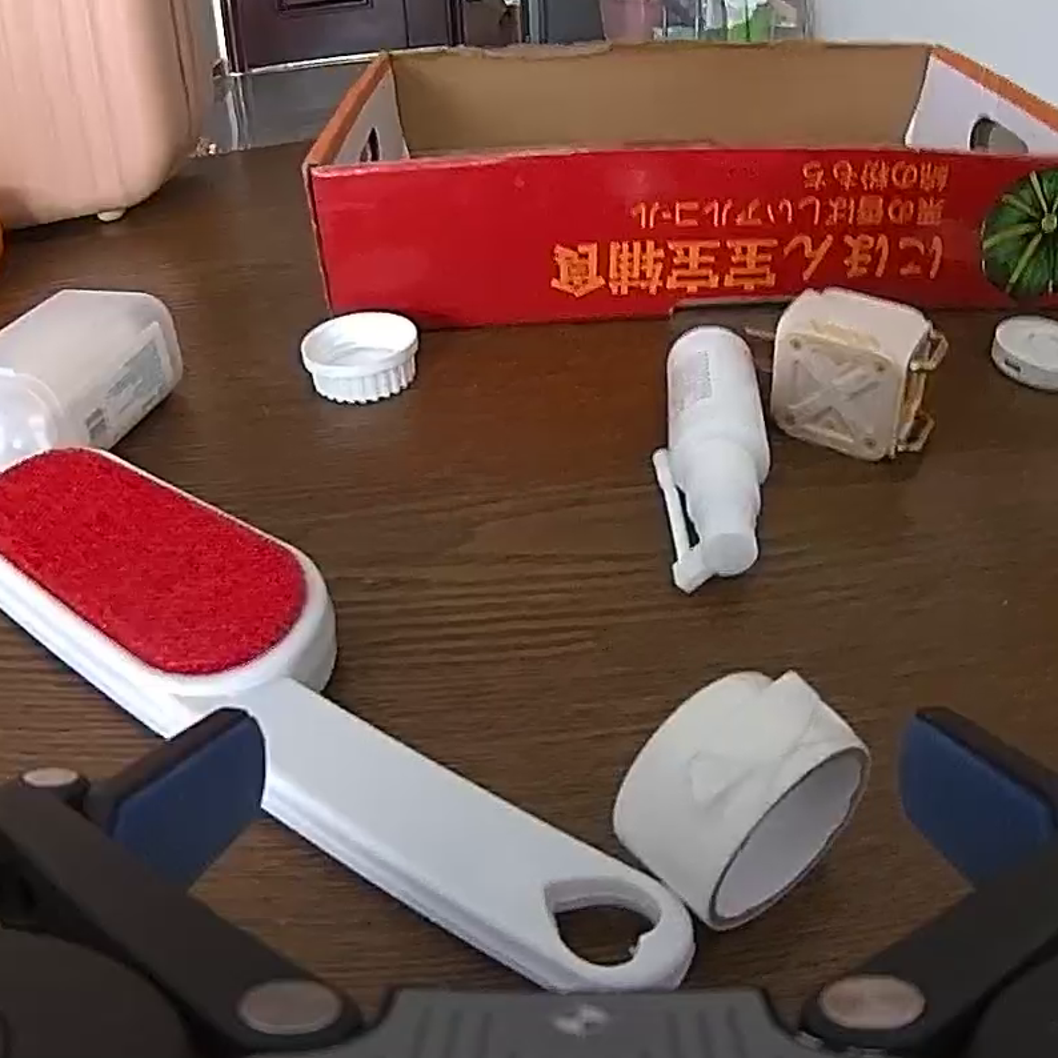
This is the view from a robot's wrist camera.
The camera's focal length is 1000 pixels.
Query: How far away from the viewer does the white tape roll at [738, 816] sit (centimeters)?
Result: About 15.4 centimeters from the camera.
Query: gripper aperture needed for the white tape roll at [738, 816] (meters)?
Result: Somewhere near 0.042 meters.
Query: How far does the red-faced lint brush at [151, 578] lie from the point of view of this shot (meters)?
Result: It's 0.221 meters away.
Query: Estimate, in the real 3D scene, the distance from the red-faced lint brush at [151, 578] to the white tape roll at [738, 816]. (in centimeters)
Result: About 14.8 centimeters apart.
